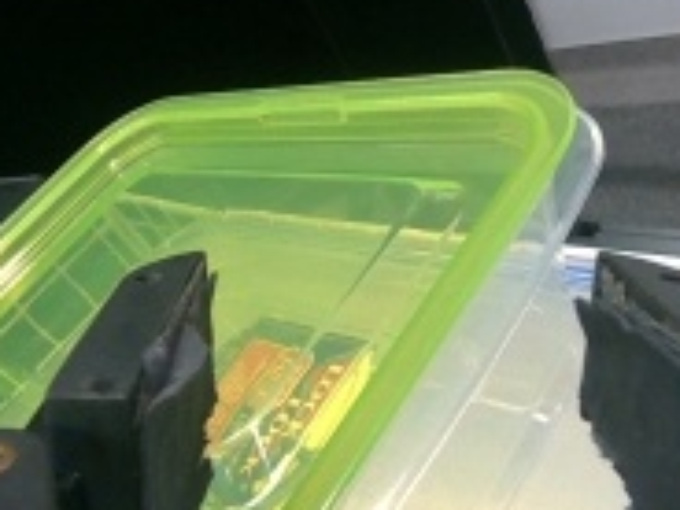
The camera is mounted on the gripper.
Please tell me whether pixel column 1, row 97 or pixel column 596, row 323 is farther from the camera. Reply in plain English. From the camera's viewpoint, the farther of pixel column 1, row 97 and pixel column 596, row 323 is pixel column 1, row 97.
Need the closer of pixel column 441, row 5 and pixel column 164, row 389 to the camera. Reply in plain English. Between pixel column 441, row 5 and pixel column 164, row 389, the one that comes first in depth is pixel column 164, row 389.
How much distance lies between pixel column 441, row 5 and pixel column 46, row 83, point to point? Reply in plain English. As the crow flies, pixel column 441, row 5 to pixel column 46, row 83 is 61.7 cm.
